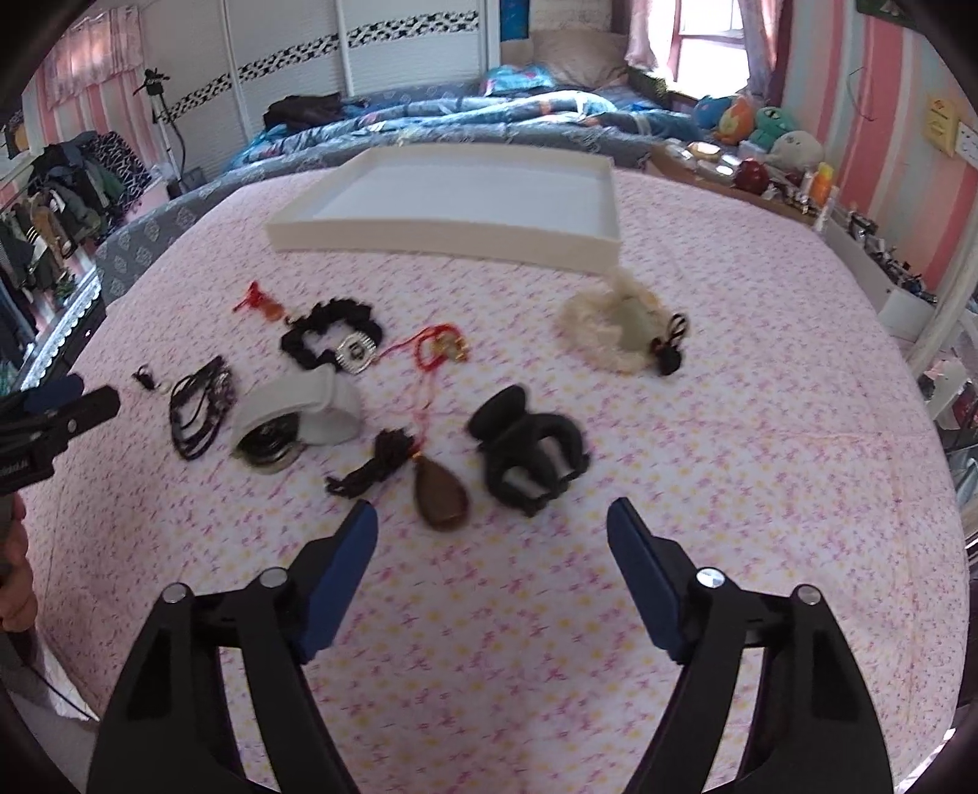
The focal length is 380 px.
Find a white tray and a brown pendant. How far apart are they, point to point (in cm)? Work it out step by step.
White tray: pixel (531, 205), depth ≈ 34.9 cm
Brown pendant: pixel (439, 495), depth ≈ 16.5 cm
Difference in the image plane ≈ 25.2 cm
Depth difference = 34.9 - 16.5 = 18.4 cm
Distance = sqrt(difference in the image plane^2 + depth difference^2) = sqrt(25.2^2 + 18.4^2) = 31.2 cm
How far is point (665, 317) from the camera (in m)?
0.206
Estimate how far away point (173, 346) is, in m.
0.246
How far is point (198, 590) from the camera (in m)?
0.134
